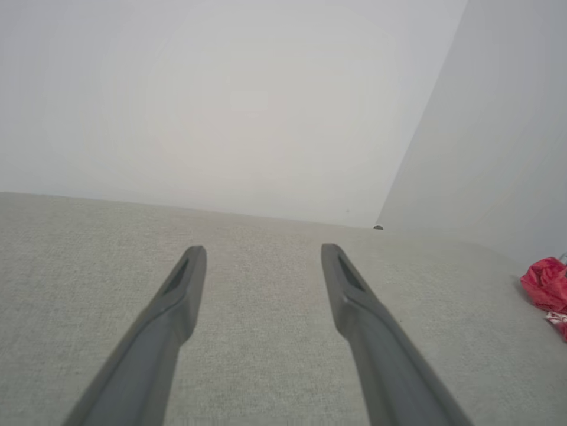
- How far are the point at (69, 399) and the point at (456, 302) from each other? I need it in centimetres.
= 41.8
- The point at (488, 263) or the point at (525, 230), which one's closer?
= point at (488, 263)
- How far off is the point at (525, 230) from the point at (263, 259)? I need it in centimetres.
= 104.0
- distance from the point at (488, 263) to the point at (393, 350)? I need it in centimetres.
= 59.1
